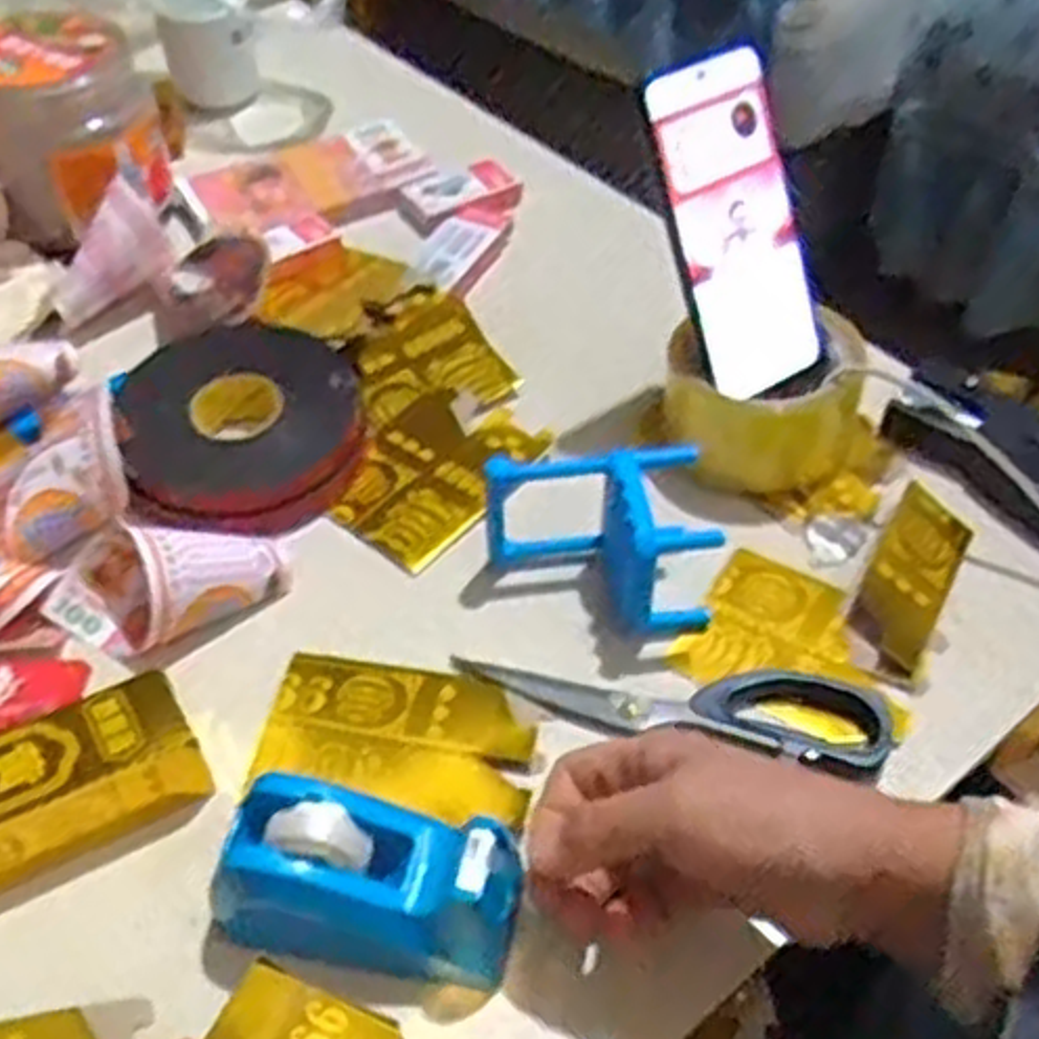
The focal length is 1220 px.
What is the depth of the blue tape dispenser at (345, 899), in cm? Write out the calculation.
Edge pixels: (220, 850), (520, 909)
Actual size ≈ 11.6 cm
Size in the image = sqrt((520 - 220)^2 + (909 - 850)^2) = 306 px
Distance = focal length * actual size / size in the image = 1220 * 11.6 / 306 = 46.2 cm
